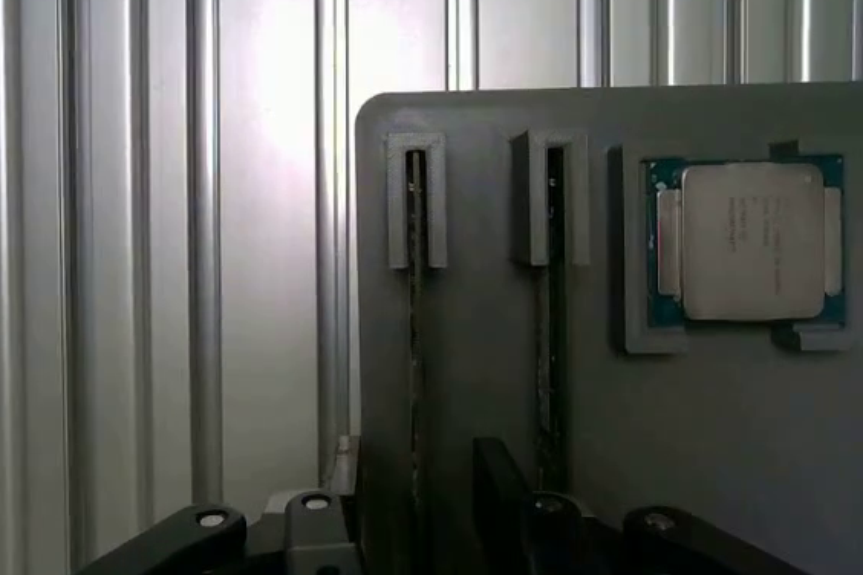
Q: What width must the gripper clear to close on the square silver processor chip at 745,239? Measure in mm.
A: 38 mm
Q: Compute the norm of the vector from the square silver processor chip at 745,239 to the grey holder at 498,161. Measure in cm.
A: 6.9 cm
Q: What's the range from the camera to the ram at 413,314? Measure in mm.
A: 169 mm
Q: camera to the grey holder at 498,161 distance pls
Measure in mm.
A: 175 mm
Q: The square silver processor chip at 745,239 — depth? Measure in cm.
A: 16.0 cm
